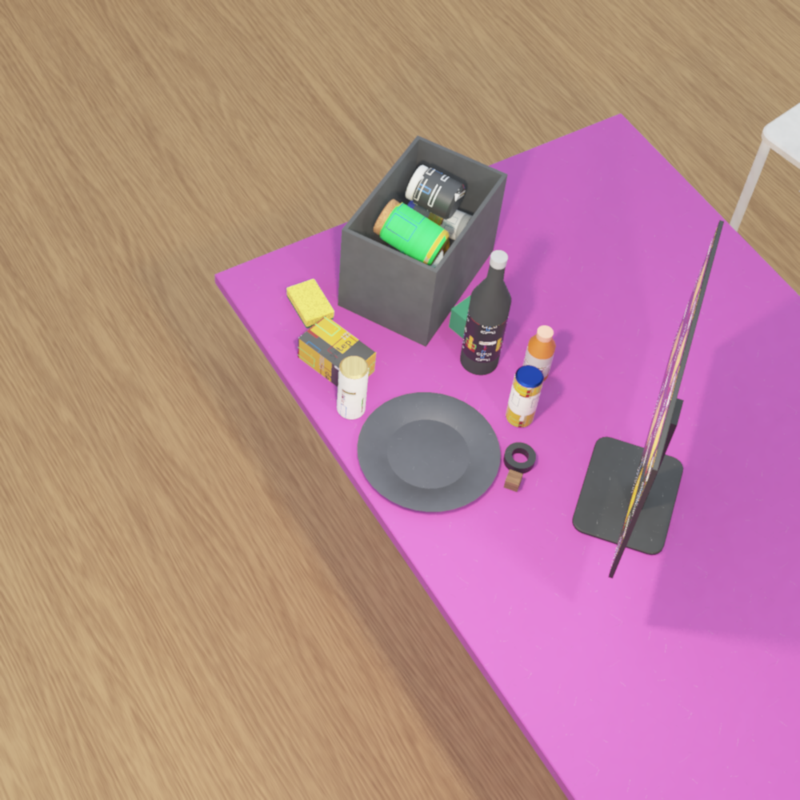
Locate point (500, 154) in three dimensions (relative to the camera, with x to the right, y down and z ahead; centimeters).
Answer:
(31.0, -76.0, 417.7)

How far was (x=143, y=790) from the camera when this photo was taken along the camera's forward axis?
115.62 inches

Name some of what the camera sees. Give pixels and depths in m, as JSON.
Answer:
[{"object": "bottle", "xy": [541, 350], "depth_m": 2.538}, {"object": "monitor", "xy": [624, 458], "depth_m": 2.513}]

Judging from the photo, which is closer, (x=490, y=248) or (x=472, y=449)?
(x=472, y=449)

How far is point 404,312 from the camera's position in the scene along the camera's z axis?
2600 mm

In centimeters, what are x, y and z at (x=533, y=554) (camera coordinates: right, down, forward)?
(23.6, 27.2, 239.1)

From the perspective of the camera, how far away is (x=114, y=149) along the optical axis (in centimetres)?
407.0

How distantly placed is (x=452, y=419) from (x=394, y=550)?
0.87m

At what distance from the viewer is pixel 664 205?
292.2cm

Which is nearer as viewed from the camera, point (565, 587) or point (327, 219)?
point (565, 587)

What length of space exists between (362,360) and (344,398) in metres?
0.08

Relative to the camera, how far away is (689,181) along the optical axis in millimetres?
4166

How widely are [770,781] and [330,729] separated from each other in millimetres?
1161

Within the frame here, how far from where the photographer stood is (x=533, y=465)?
2.48 m

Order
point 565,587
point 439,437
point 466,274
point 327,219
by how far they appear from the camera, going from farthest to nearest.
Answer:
1. point 327,219
2. point 466,274
3. point 439,437
4. point 565,587

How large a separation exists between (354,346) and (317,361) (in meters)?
0.08

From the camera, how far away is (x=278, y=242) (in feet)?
12.78

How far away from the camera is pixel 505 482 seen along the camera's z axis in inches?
96.54
